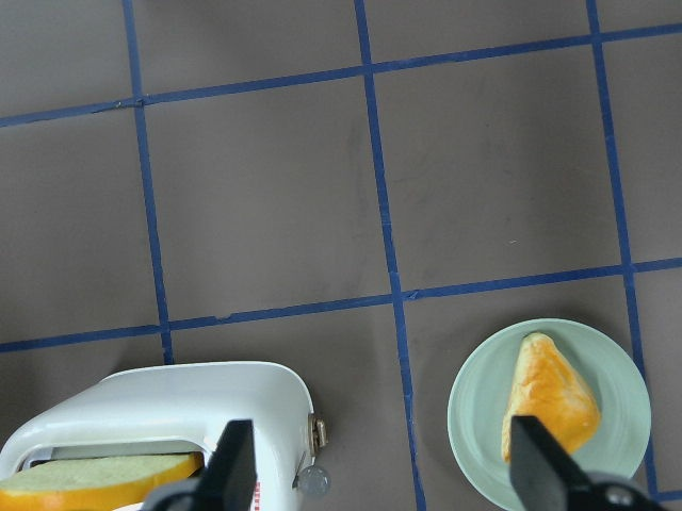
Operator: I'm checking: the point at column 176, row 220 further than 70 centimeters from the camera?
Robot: No
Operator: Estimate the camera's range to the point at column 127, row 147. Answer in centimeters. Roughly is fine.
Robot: 52 centimeters
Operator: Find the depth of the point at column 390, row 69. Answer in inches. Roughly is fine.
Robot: 20 inches
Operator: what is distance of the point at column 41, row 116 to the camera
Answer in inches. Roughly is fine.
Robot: 21 inches
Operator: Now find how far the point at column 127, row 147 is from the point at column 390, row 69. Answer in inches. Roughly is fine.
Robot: 11 inches
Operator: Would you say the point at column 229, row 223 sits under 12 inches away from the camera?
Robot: No
